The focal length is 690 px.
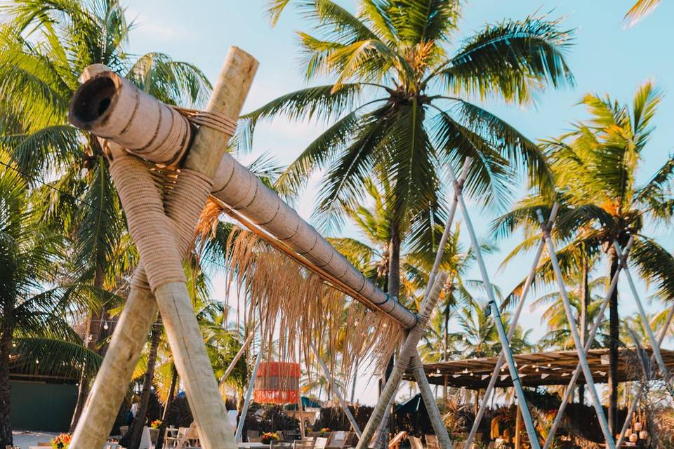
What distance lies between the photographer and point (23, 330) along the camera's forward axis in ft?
39.1

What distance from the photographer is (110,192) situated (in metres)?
12.4

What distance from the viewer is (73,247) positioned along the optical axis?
13.2 m

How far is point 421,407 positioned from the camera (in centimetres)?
2153

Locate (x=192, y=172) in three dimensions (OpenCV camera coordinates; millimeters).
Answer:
(-661, -235, 3145)

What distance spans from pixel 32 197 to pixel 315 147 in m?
5.50

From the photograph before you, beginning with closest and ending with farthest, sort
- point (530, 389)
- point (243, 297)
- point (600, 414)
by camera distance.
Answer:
1. point (243, 297)
2. point (600, 414)
3. point (530, 389)

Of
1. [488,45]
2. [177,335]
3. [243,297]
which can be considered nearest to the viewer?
[177,335]

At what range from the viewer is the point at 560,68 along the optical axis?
11367 mm

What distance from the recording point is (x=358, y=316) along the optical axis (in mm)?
5953

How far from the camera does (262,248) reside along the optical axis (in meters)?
4.59

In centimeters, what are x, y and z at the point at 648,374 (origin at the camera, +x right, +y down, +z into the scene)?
(408, 196, 903)

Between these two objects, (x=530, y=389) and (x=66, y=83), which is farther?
(x=530, y=389)

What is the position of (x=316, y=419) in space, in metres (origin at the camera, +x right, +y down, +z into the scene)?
(-0.73, 7.16, 25.25)

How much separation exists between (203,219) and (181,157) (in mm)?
1058

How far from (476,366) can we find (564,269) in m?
3.39

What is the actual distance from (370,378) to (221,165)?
3.33 meters

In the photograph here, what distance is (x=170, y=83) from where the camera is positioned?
42.0 ft

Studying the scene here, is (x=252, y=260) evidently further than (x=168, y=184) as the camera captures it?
Yes

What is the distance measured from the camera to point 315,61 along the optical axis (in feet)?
40.4

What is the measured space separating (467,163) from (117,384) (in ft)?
20.5

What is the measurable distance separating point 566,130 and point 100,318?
1364 centimetres

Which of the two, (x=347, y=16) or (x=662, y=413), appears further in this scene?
(x=347, y=16)
